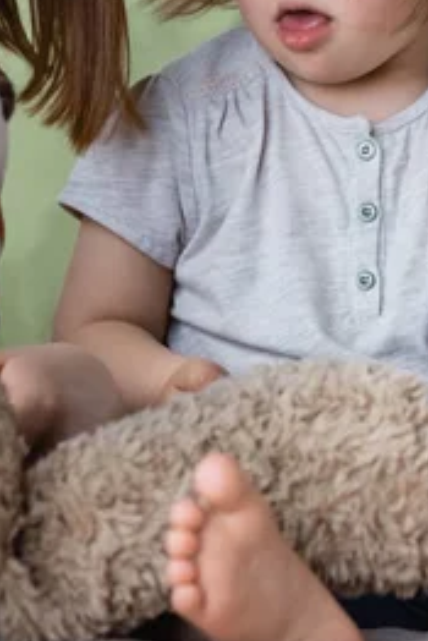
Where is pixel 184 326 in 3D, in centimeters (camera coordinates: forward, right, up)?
(124, -2, 0)

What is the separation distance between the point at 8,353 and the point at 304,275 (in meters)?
0.28

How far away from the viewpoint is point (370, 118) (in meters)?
1.24

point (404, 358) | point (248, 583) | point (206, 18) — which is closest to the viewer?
point (248, 583)

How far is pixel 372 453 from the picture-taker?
0.76 m

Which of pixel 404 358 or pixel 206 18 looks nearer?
pixel 404 358

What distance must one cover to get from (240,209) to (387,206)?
98 mm

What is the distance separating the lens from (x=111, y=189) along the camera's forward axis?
1.24 meters

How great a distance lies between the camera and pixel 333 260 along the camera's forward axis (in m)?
1.21

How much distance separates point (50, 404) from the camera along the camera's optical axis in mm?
918

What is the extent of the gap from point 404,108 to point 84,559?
1.93ft

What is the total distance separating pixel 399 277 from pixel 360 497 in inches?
17.4

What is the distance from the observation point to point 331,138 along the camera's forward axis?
1239mm

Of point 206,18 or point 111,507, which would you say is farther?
point 206,18

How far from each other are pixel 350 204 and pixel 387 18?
0.12 m

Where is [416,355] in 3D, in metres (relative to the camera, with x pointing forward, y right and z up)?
(1.18, 0.13, -0.02)

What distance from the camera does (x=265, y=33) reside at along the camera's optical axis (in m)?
1.20

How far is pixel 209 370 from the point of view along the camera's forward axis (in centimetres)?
105

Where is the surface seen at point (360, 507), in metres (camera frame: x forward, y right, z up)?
(0.77, 0.06, -0.08)

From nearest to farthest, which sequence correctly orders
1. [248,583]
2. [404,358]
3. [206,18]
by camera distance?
[248,583]
[404,358]
[206,18]

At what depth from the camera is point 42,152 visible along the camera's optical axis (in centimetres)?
149

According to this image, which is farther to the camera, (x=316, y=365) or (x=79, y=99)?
(x=79, y=99)

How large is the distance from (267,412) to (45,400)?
6.5 inches
